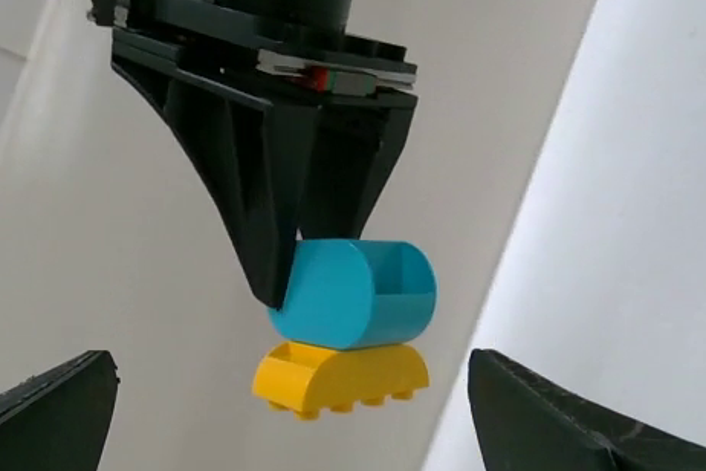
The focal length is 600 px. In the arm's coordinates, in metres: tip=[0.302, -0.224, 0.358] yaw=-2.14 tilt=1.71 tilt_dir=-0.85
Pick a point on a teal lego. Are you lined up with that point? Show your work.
Teal lego: pixel (358, 295)
Spot straight below the gripper: right of the image
Gap right in the image ≈ -0.001 m
Gap up in the image ≈ 0.049 m
Image right, in the arm's axes = (cos(yaw), sin(yaw)) = (cos(-2.14), sin(-2.14)) = (-0.539, -0.842)
Image up, in the arm's axes = (-sin(yaw), cos(yaw)) = (0.842, -0.539)
Move = gap right * image right + gap up * image up = -0.001 * (-0.539, -0.842) + 0.049 * (0.842, -0.539) = (0.042, -0.026) m
Target = tip + move = (0.302, -0.224) + (0.042, -0.026) = (0.344, -0.250) m
Length of the move = sqrt(0.042^2 + (-0.026)^2) = 0.049 m
Lined up (within 0.02 m)? 0.049 >= 0.02, so no
